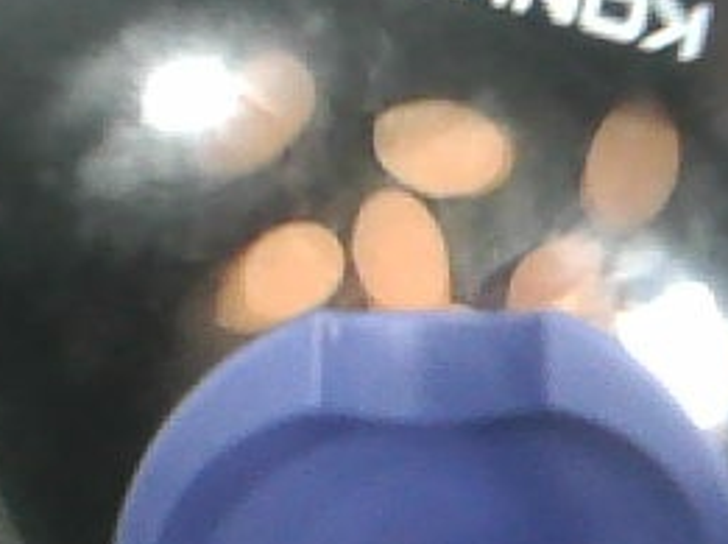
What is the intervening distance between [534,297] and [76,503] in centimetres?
9.4

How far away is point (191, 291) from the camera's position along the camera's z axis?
257 millimetres

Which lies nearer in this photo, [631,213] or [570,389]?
[570,389]

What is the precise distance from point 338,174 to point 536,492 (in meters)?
0.128

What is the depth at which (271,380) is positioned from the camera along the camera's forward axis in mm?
125

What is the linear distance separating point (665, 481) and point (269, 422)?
0.038 m

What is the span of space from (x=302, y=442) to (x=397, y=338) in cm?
1.4

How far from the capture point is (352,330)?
12.7 centimetres

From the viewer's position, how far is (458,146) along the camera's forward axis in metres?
0.256

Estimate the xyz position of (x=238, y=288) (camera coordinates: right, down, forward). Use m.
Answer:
(-0.024, 0.003, 0.257)

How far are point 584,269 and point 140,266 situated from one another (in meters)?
0.083

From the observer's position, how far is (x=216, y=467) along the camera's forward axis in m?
0.128

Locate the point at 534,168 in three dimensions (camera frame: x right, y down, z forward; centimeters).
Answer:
(3.1, -1.9, 25.5)

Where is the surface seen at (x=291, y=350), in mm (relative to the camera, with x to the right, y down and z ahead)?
(-7, 7, 125)

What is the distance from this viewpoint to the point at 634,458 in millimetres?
129

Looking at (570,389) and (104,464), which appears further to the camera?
(104,464)

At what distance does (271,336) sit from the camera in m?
0.126

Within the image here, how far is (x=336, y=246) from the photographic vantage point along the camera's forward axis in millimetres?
257

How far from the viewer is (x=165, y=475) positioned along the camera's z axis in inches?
5.03

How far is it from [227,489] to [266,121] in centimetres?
13.1
